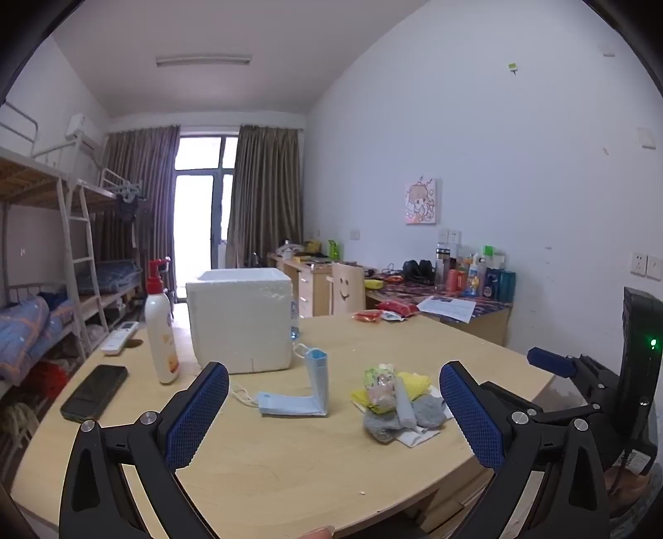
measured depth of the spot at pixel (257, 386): 37.2 cm
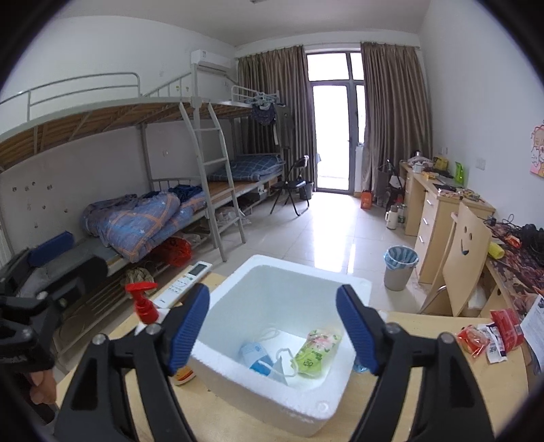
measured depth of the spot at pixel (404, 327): 31.9 cm
